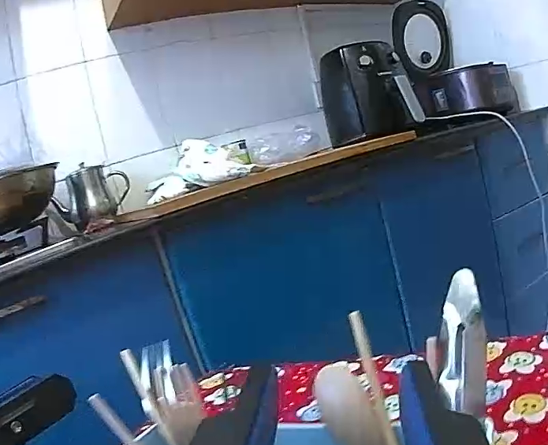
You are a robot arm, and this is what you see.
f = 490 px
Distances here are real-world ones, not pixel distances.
Query: distance from the point at 356,78 to the point at 102,1?
Result: 750 mm
Query: I want to know how far the point at 427,206 is from the camera.
Result: 1090 mm
Query: More than 2000 mm between the camera and the point at 531,165? Return a boolean.
Result: false
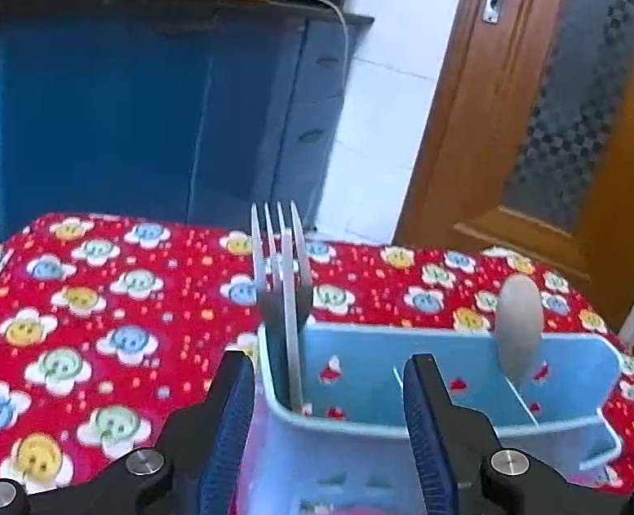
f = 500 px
Query: distance from the point at 491,96 to the point at 583,102?
Result: 285 mm
Query: I want to know how far the point at 160,59 is from the camera.
Result: 767 mm
Query: More than 400 mm between the camera and the point at 225,65? Return a boolean.
Result: true
